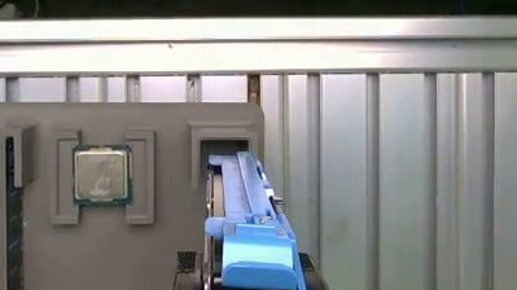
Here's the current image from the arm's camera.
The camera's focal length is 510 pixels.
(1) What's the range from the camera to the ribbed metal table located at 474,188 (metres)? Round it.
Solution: 0.35 m
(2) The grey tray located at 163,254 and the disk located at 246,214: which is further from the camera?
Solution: The grey tray
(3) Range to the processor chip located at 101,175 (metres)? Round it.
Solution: 0.32 m
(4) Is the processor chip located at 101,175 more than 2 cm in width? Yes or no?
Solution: Yes
